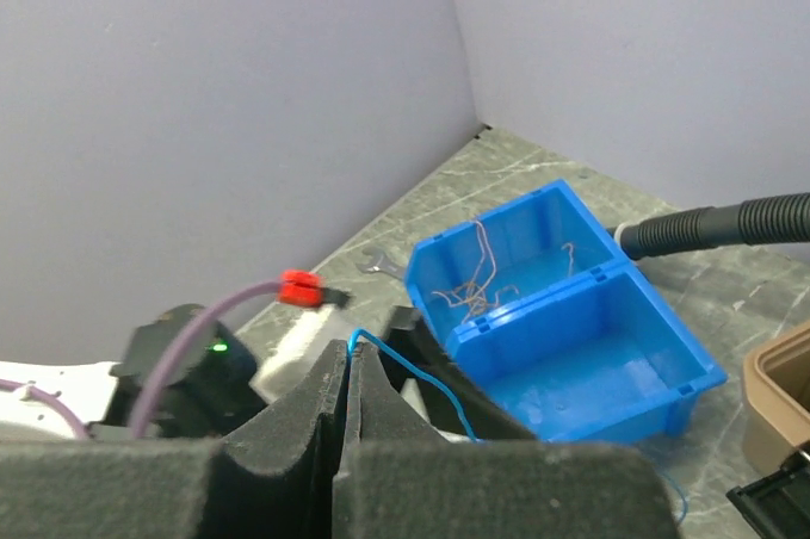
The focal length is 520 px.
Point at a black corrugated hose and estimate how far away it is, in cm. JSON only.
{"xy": [809, 217], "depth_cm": 44.9}
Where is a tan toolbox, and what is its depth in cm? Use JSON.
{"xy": [802, 506], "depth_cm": 37.0}
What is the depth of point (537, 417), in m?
0.601
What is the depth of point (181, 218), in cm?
75.5
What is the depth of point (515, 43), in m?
0.768
